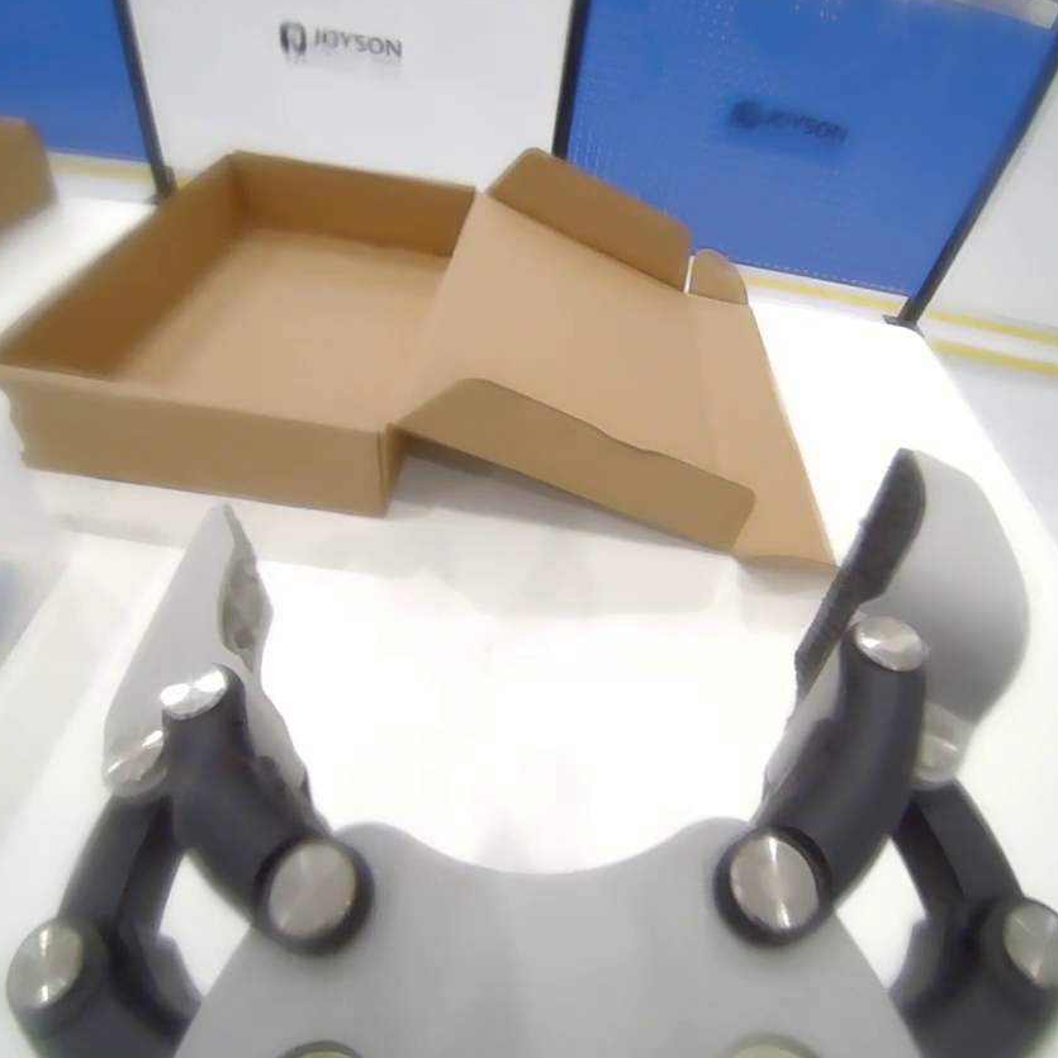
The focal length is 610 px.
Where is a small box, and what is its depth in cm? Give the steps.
Pixel: (286, 321)
Edges: (71, 287), (768, 370)
Size in pixels = √((768 − 71)² + (370 − 287)²) = 702 px
Actual size ≈ 48.9 cm
Depth = focal length × actual size ÷ size in pixels = 610 × 48.9 ÷ 702 = 42.5 cm
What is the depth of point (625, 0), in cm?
182.6
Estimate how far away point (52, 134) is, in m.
2.244
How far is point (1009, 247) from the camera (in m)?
2.293
